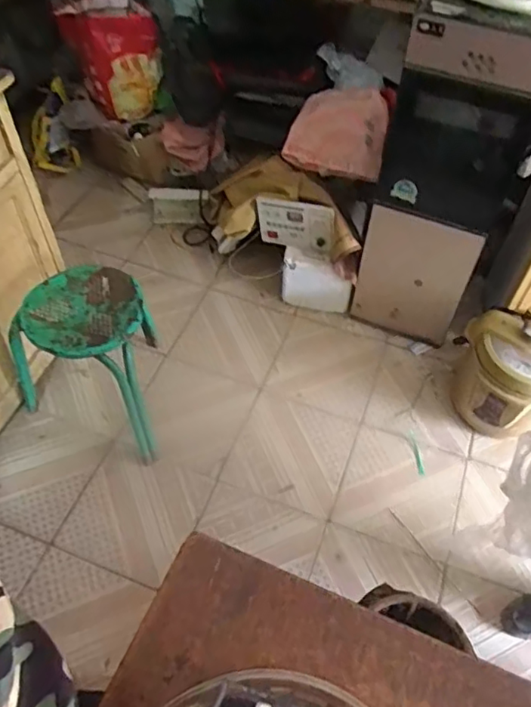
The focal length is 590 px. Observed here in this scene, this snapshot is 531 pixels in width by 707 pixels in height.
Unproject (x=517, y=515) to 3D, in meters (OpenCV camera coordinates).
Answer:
(0.408, 0.263, 0.955)

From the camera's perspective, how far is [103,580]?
135.2cm

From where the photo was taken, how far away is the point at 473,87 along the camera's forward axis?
1.103 m

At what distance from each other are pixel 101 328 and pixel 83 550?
0.533 meters

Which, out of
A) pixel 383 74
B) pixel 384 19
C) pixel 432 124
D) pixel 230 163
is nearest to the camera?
pixel 432 124

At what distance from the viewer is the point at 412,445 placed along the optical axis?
1.516m

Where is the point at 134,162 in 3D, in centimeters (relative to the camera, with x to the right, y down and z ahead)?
(-37.4, -55.0, 169.6)

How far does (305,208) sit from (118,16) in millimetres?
615

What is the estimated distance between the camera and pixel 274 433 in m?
1.548

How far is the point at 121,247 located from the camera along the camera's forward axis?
181.9 centimetres

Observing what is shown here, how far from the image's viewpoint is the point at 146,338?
161.8 cm

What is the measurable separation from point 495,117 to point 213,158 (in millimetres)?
837

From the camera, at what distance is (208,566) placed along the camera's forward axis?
624 millimetres

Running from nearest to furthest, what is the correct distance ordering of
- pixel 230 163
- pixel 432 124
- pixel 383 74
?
pixel 432 124, pixel 383 74, pixel 230 163

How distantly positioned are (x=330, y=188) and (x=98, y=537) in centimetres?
107.6

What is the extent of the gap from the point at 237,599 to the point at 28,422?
107.0cm

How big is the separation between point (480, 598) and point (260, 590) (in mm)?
918

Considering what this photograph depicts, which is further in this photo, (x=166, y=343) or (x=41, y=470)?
(x=166, y=343)

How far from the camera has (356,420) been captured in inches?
61.65

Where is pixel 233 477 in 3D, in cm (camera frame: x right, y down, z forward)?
(-7.8, 30.6, 147.1)

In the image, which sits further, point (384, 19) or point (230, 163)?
point (230, 163)

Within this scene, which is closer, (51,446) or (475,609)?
(475,609)

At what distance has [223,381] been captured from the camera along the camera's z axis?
63.50 inches
